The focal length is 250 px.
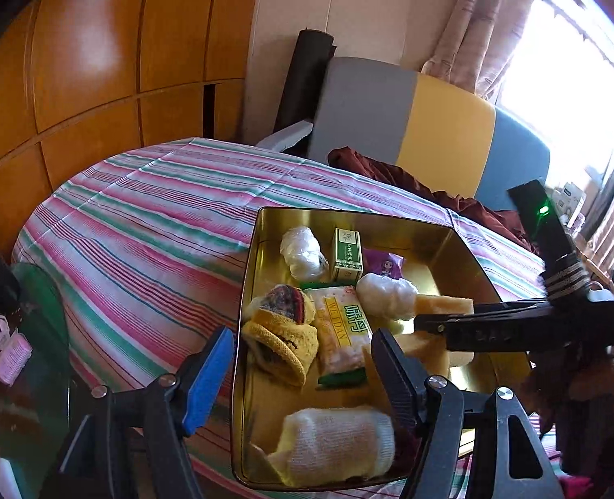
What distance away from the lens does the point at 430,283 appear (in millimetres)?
304

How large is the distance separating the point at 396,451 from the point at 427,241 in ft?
0.946

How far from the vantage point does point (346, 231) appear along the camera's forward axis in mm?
310

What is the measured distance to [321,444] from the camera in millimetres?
113

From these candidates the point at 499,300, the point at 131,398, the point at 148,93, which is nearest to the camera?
the point at 131,398

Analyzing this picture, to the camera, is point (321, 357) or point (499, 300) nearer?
point (321, 357)

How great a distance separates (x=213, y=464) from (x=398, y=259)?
0.279 metres

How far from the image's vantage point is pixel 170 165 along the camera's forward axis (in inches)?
19.21

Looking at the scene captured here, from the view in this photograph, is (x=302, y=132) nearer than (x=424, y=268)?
No

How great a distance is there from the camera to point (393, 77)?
0.814 metres

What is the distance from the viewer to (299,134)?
861 millimetres

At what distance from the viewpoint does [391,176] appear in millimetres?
617

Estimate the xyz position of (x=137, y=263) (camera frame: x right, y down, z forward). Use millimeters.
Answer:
(-212, 14, 260)

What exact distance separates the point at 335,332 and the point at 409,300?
8.1cm

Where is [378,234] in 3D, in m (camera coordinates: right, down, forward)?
(0.097, -0.021, 0.331)

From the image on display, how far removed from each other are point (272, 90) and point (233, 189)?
43.09 inches

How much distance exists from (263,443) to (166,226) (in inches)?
12.08

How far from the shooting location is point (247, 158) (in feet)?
1.775

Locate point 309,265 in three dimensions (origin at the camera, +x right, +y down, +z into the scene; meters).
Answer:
(0.003, 0.017, 0.260)

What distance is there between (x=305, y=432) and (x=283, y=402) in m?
0.059

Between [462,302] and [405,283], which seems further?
[405,283]

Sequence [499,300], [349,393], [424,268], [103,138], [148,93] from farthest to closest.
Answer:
[148,93], [103,138], [424,268], [499,300], [349,393]

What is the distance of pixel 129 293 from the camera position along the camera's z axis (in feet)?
0.737
